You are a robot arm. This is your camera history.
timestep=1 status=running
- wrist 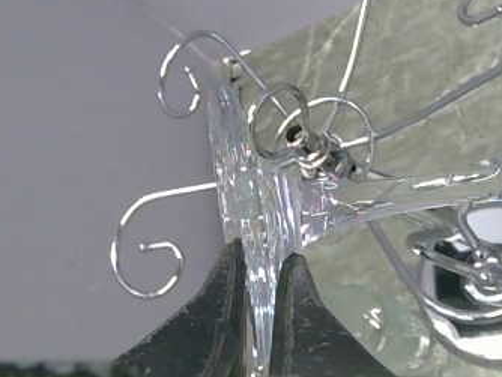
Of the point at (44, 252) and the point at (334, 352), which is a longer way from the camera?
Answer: the point at (44, 252)
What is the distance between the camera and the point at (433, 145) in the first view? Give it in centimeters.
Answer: roughly 59.6 cm
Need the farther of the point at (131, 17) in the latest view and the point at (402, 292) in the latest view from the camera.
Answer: the point at (131, 17) in the latest view
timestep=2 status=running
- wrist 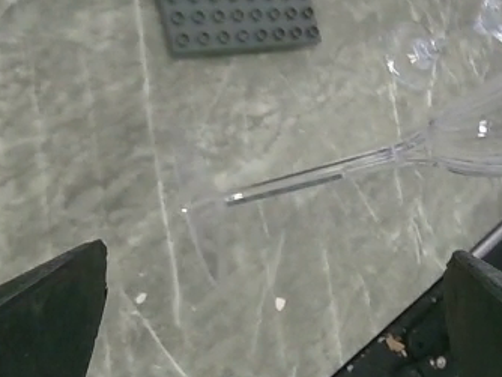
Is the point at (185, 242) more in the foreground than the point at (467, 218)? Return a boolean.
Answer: true
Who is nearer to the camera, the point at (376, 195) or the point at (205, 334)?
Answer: the point at (205, 334)
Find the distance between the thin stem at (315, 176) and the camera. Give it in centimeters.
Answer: roughly 47.2 cm
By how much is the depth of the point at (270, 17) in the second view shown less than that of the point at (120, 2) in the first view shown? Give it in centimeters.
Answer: 27.1 cm
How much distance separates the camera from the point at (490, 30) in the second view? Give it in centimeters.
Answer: roughly 45.5 cm
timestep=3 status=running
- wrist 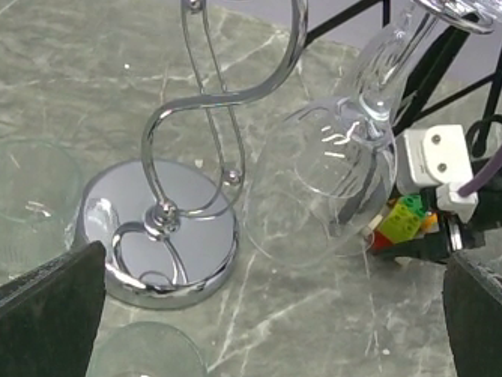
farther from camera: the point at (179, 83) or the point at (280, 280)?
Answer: the point at (179, 83)
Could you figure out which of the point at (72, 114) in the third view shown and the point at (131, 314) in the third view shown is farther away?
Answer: the point at (72, 114) in the third view shown
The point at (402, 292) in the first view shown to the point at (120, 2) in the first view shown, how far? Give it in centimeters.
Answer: roughly 47.3 cm
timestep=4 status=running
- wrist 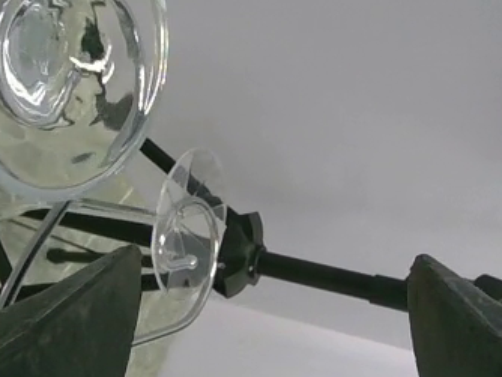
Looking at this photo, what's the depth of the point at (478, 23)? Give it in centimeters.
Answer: roughly 44.9 cm
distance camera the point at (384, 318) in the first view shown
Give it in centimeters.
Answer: roughly 56.4 cm
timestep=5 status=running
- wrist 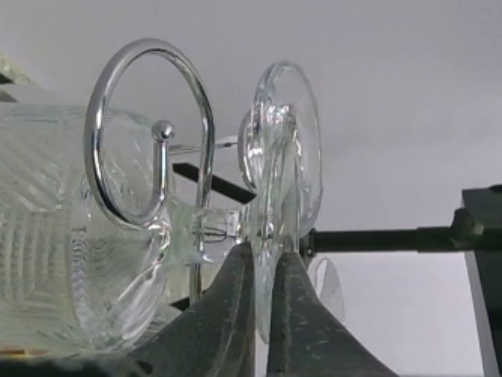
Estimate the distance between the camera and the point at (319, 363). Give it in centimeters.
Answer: roughly 7.8 cm
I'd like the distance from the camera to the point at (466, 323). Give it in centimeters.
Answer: roughly 101.3 cm
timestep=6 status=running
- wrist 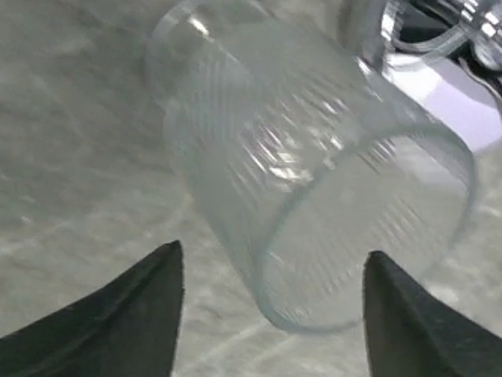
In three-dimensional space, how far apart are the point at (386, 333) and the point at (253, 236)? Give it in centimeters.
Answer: roughly 3.8 cm
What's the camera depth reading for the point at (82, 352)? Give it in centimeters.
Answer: roughly 8.6 cm
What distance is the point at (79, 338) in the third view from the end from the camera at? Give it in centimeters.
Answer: roughly 11.0 cm
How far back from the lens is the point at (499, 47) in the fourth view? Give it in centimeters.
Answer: roughly 46.0 cm
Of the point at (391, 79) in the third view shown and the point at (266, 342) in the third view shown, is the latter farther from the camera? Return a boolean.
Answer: true
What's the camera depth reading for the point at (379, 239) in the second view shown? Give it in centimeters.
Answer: roughly 49.6 cm
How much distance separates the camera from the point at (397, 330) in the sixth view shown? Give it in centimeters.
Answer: roughly 10.3 cm
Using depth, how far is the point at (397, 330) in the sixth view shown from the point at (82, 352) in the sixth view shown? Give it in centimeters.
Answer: roughly 5.3 cm
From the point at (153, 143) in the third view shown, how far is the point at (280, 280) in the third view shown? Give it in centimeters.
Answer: roughly 18.6 cm
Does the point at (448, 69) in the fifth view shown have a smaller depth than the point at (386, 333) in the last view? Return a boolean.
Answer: false
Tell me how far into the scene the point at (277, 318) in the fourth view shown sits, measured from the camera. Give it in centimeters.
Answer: roughly 107.0 cm
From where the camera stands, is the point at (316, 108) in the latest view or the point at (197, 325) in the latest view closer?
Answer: the point at (316, 108) in the latest view
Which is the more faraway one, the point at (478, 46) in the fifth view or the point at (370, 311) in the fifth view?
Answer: the point at (370, 311) in the fifth view
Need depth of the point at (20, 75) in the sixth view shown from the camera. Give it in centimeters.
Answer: roughly 20.6 cm
